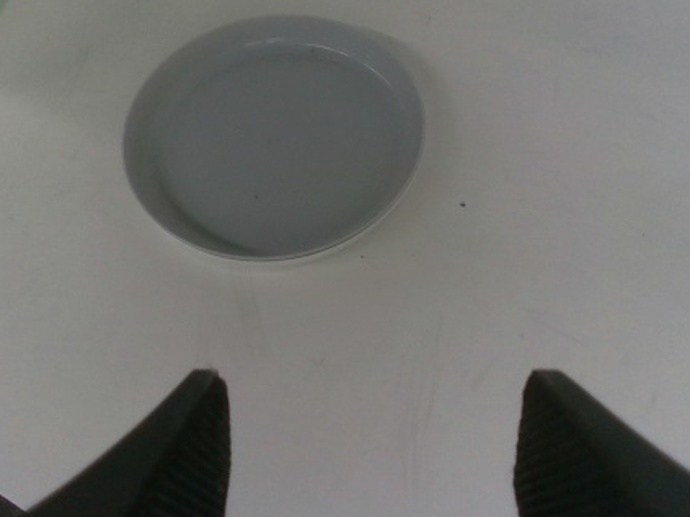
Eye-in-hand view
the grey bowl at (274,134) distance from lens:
18.4 in
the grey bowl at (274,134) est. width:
7.2 in
